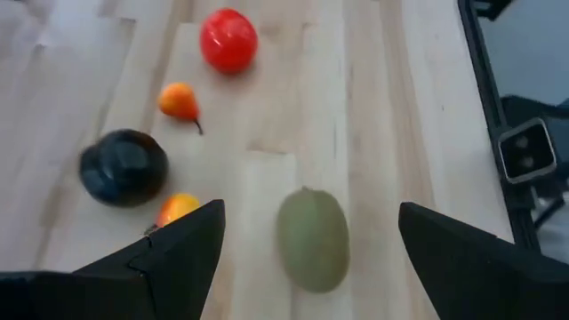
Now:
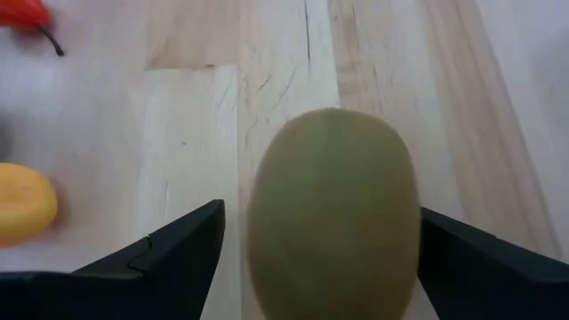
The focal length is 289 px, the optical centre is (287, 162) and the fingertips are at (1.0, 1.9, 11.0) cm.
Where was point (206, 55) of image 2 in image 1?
[281, 146]
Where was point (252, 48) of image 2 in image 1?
[306, 147]
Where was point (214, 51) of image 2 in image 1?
[285, 145]
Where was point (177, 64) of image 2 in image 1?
[265, 149]
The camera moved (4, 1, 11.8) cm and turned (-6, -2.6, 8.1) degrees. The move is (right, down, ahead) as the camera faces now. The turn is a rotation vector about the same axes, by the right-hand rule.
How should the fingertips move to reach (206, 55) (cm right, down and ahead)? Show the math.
Same point in image 1: (281, 146)
Lens distortion: small
With the camera's turn undone = (281, 146) rotated by (6, 2.6, -8.1) degrees = (290, 116)
Disparity in x = 290 - 206 = 84 px
Pixels from centre = 290 - 287 = 3 px
Depth = (focal length * move right - pixels from centre * move ahead) / disparity = (289 * 4 - 3 * 11.8) / 84 = (1156 - 35.4) / 84 = 1120.6 / 84 = 13.3 cm
Right of the camera = (x - centre x) * depth / focal length = (206 - 287) * 13.3 / 289 = -3.7 cm
Down from the camera = (y - centre y) * depth / focal length = (55 - 162) * 13.3 / 289 = -4.9 cm
Offset = (right, down, depth) - fingertips = (-3.7, -4.9, 13.3) - (1.0, 1.9, 11.0) = (-4.7, -6.8, 2.3) cm
Between the fingers? no
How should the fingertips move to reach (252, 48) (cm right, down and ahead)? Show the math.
Same point in image 1: (306, 147)
Lens distortion: small
With the camera's turn undone = (306, 147) rotated by (6, 2.6, -8.1) degrees = (315, 113)
Disparity in y = 113 - 48 = 65 px
Pixels from centre = 113 - 162 = -49 px
Depth = (focal length * move down - pixels from centre * move ahead) / disparity = (289 * 1 - (-49) * 11.8) / 65 = (289 - (-578.2)) / 65 = 867.2 / 65 = 13.3 cm
Right of the camera = (x - centre x) * depth / focal length = (252 - 287) * 13.3 / 289 = -1.6 cm
Down from the camera = (y - centre y) * depth / focal length = (48 - 162) * 13.3 / 289 = -5.2 cm
Offset = (right, down, depth) - fingertips = (-1.6, -5.2, 13.3) - (1.0, 1.9, 11.0) = (-2.6, -7.1, 2.3) cm
Between the fingers? no
